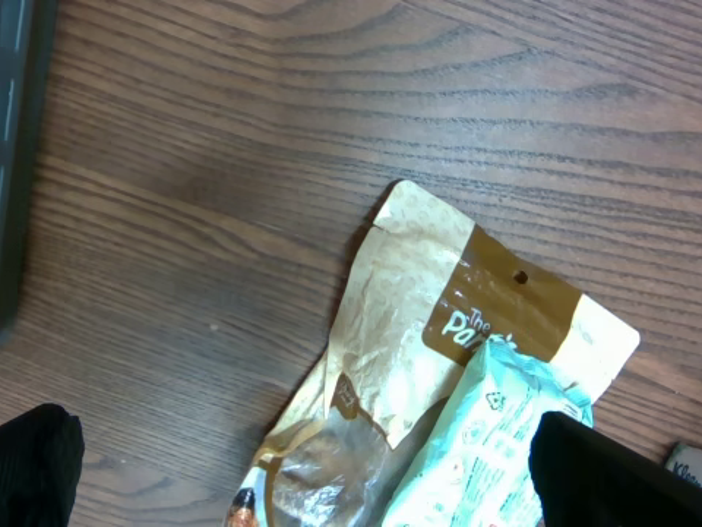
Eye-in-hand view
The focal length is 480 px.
The distance from the fingertips to the shiny crinkled plastic wrapper is 14.2 centimeters.
In its own frame, the gripper should go toward the teal packet at (x=465, y=485) by 7.6 centimeters right and 11.2 centimeters down.
Moving straight along its axis, the tool tip reaches the level of the teal packet at (x=465, y=485) after 7.8 centimeters.
